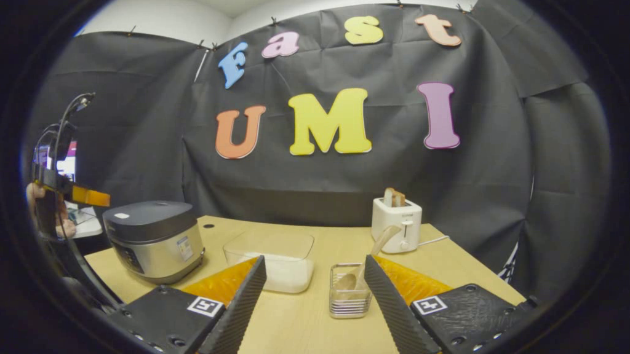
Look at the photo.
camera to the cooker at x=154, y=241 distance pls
About 0.30 m
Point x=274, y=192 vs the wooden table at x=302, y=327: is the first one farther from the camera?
Yes
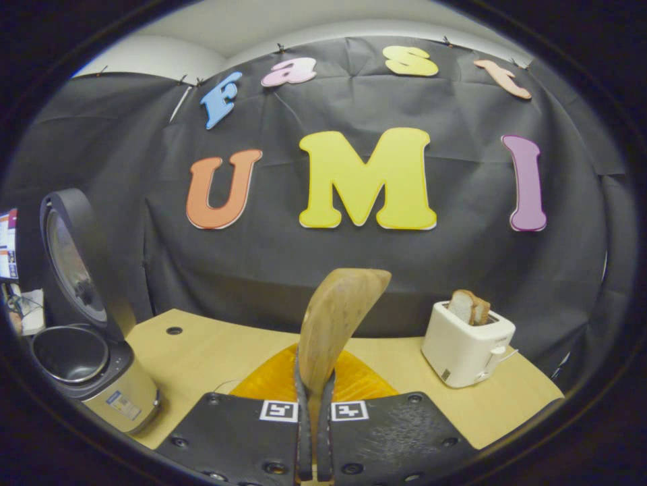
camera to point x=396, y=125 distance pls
About 0.52 m
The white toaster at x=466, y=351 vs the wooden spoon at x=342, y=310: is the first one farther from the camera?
Yes
